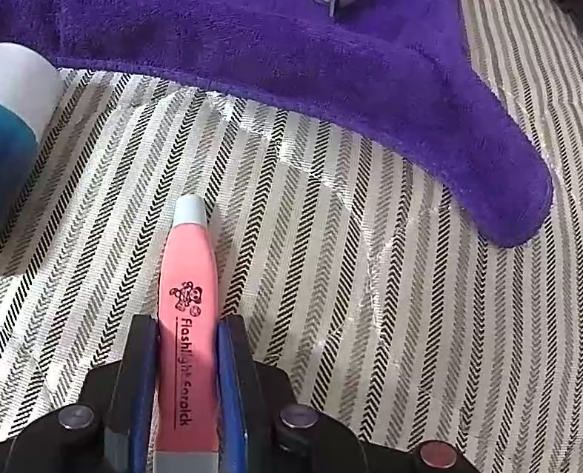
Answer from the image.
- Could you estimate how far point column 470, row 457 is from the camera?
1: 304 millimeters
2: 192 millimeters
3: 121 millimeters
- 3
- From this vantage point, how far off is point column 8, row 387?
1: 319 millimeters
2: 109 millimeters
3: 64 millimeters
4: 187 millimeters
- 2
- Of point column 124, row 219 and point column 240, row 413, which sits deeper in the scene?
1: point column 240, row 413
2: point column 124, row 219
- 2
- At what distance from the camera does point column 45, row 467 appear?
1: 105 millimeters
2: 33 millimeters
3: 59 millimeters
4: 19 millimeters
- 3
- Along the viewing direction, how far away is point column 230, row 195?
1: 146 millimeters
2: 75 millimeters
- 1
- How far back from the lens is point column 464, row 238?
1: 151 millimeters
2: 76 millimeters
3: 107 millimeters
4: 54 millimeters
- 1
